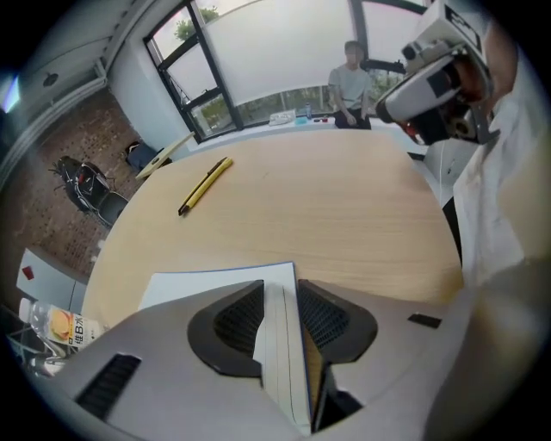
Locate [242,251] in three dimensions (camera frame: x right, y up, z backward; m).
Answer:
(-0.040, -0.036, -0.139)

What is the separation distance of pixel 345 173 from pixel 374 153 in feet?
0.295

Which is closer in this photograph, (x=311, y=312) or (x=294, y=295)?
(x=311, y=312)

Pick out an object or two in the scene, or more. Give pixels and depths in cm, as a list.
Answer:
- worktop [344, 207]: 14.2 cm
- notebook [202, 282]: 12.5 cm

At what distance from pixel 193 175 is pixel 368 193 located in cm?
37.4

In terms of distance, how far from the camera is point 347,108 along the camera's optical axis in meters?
1.005

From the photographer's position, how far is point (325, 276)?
4.22 inches

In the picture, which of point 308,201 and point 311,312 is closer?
point 311,312

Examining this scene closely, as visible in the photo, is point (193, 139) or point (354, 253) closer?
point (354, 253)

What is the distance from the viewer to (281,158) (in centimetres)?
23.1

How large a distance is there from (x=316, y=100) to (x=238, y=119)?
118.8 cm

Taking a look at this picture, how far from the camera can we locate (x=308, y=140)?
0.256 metres

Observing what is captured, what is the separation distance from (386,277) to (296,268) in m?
0.085

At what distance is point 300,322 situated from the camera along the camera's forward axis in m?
0.089

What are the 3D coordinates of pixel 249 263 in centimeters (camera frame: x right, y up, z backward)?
(-3.1, -4.7, -12.9)

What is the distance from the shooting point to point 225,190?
0.212 metres

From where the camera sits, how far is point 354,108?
38.87 inches

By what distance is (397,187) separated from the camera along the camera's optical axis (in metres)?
0.139
